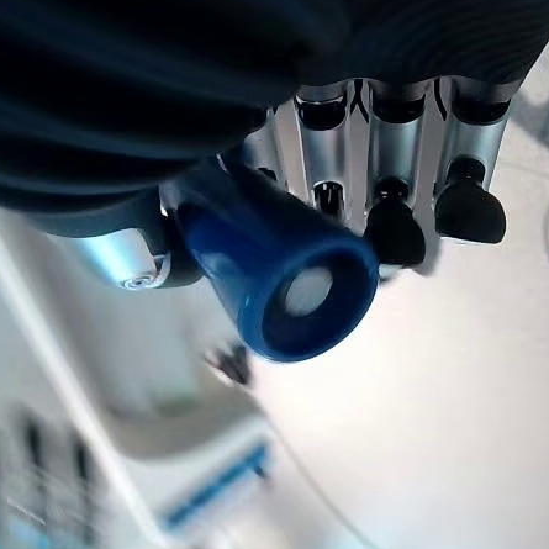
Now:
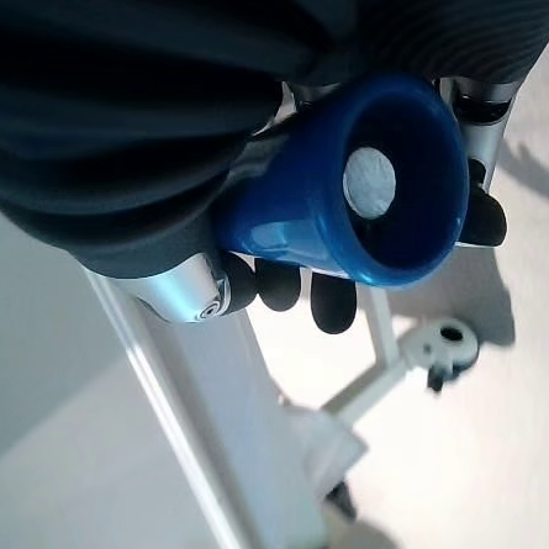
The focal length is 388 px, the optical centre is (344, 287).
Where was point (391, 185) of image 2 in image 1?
moved
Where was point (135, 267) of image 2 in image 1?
on the gripper
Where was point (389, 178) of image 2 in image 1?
moved
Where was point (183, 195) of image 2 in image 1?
on the gripper
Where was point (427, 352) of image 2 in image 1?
hidden
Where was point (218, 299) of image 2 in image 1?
on the gripper
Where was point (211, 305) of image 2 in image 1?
on the gripper
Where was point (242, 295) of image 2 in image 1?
on the gripper
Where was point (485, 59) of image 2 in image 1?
on the gripper
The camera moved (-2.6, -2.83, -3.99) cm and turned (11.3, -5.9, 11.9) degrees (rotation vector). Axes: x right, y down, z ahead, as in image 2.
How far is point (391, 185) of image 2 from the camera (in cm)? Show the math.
Match in image 1: it moved, so can't triangulate
Depth ≈ 7.8 cm
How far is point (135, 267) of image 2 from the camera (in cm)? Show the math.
Match in image 1: it moves with the camera, so can't triangulate
Depth ≈ 7.8 cm
